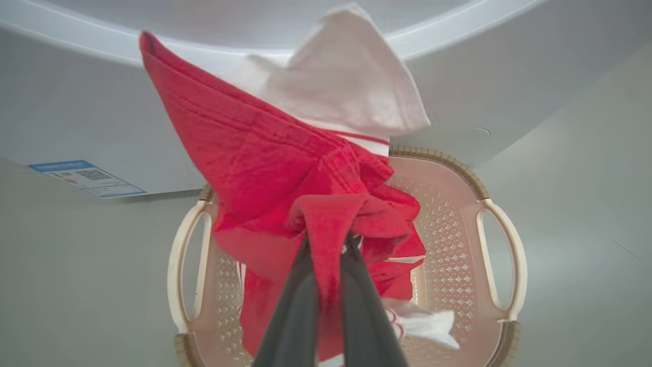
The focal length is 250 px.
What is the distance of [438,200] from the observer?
0.840 feet

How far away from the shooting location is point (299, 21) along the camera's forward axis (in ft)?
0.537

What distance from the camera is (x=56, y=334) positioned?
26.1 cm

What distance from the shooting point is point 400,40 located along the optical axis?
18.0 cm

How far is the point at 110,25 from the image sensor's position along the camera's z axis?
157mm

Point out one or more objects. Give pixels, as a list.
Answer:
- blue sticker (86,176)
- cream basket (501,255)
- red clothes (265,162)

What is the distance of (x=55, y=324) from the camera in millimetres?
264
